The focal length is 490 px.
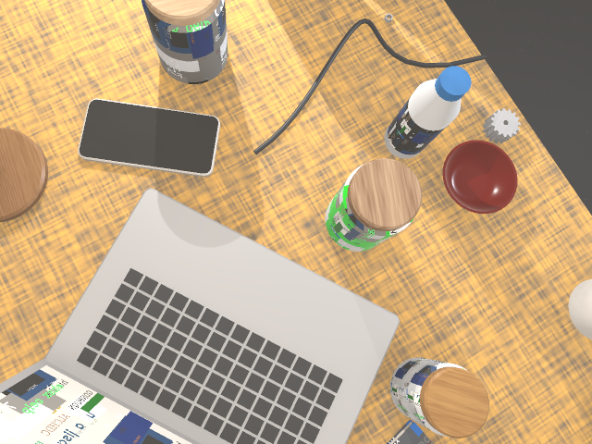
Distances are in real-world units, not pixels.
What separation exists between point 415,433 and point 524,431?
0.13m

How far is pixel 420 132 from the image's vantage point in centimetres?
53.1

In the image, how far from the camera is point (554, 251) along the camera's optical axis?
60.5cm

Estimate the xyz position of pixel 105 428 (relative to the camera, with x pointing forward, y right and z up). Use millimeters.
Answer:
(450, -177, -193)

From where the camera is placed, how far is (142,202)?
0.55 meters

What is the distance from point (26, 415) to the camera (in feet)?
1.35

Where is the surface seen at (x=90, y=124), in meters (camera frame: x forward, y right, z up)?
(0.568, -0.242, 0.115)

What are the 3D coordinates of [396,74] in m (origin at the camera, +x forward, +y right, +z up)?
(0.631, 0.128, 0.188)

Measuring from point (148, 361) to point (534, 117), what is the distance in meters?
1.56

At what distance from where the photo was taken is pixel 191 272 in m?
0.54

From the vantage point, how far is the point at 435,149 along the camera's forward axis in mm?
616

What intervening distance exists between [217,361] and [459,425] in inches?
9.71

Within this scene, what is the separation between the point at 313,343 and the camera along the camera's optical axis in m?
0.54

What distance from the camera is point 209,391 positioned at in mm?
520

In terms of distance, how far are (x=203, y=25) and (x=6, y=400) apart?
39.4cm

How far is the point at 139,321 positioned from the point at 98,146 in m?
0.21

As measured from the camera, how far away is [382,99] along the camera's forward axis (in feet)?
2.04

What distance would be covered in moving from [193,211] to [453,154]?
0.32 meters
